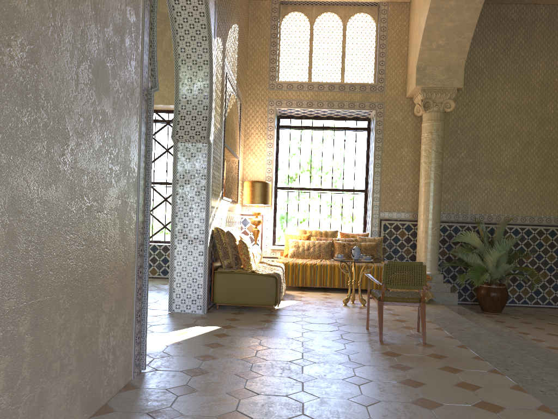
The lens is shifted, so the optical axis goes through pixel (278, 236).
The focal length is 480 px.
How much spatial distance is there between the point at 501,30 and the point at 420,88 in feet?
10.5

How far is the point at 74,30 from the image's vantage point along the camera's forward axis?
353cm

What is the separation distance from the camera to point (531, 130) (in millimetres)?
13343

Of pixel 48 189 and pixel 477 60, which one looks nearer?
pixel 48 189

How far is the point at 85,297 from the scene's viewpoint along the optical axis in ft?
12.8

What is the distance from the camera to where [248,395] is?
186 inches

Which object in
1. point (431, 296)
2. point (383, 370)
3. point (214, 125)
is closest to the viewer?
point (383, 370)

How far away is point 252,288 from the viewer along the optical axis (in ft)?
30.0

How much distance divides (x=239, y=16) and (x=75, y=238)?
32.2ft

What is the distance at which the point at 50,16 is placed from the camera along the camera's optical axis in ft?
10.5

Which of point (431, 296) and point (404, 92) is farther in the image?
point (404, 92)

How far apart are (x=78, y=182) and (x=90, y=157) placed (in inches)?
11.2

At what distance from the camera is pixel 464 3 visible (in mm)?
11120

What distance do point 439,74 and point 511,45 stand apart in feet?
9.05

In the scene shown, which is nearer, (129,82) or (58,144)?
(58,144)

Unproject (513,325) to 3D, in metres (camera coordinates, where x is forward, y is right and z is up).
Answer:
(10.76, 5.23, -1.98)

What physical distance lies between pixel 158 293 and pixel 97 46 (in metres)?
7.84

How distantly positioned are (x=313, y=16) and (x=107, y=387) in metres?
12.4

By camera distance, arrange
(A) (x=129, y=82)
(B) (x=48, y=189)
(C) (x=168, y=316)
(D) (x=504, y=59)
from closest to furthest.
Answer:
1. (B) (x=48, y=189)
2. (A) (x=129, y=82)
3. (C) (x=168, y=316)
4. (D) (x=504, y=59)

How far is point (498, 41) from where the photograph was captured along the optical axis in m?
13.3

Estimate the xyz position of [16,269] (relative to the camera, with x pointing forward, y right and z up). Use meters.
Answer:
(2.92, -1.59, -0.20)

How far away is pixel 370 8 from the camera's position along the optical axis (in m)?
13.7

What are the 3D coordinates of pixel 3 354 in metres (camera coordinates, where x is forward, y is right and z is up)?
(2.83, -1.61, -0.69)
